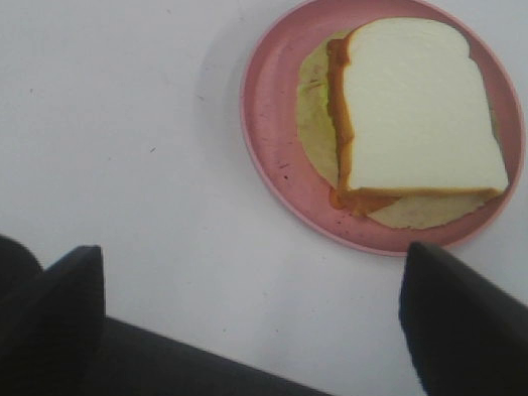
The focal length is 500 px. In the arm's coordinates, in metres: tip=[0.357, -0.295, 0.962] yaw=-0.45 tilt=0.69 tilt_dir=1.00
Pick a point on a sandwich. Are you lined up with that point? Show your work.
Sandwich: at (416, 108)
Going straight down, the gripper lands at: (210, 302)
Offset right in the image ≈ 0.131 m
Offset up in the image ≈ 0.122 m
Image right, in the arm's axes = (cos(yaw), sin(yaw)) = (cos(-0.45), sin(-0.45)) = (0.900, -0.435)
Image up, in the arm's axes = (-sin(yaw), cos(yaw)) = (0.435, 0.900)
Move = offset right · image right + offset up · image up = 0.131 · (0.900, -0.435) + 0.122 · (0.435, 0.900) = (0.171, 0.053) m
New position = tip + move = (0.357, -0.295) + (0.171, 0.053) = (0.528, -0.242) m
Length of the move = √(0.171² + 0.053²) = 0.179 m
Lined up (within 0.02 m)? 0.179 ≥ 0.02, so no
